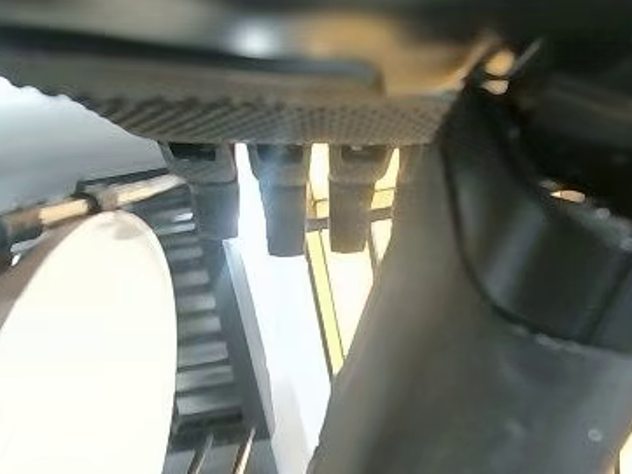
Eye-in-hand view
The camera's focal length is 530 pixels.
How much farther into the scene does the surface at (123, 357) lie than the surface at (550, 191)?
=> Estimated 235 mm.
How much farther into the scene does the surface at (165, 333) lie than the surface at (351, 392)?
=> Estimated 245 mm.
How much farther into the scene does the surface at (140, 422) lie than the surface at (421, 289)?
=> Estimated 245 mm.
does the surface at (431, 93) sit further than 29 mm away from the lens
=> Yes
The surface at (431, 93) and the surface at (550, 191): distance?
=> Approximately 21 mm.
